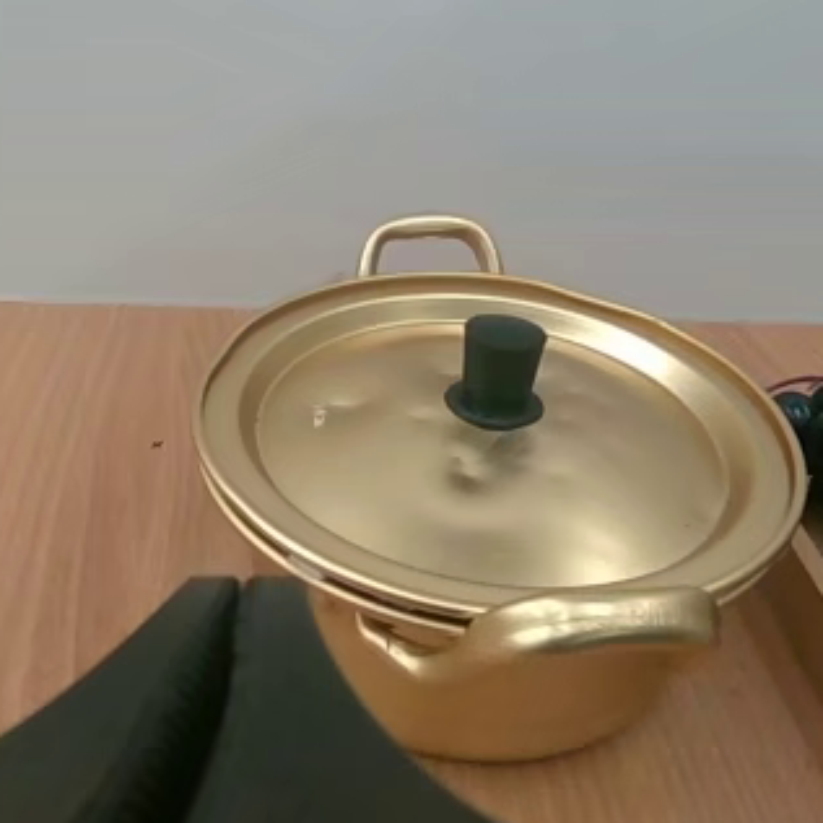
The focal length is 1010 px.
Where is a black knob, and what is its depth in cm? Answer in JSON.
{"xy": [494, 398], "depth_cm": 27.3}
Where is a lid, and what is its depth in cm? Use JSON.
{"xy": [453, 445], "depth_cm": 26.8}
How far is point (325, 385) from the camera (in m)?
0.301
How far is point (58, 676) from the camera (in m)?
0.289
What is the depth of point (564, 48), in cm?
43.3
